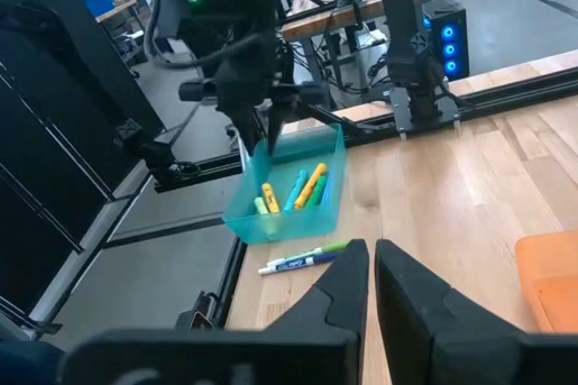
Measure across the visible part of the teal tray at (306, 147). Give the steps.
Actual size ≈ 19.5 cm
Edges: (237, 191), (342, 177)
Apparent size = √((342 - 237)² + (191 - 177)²) = 106 px
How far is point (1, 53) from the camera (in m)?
2.304
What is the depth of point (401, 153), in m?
0.713
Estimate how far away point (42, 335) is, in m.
1.851
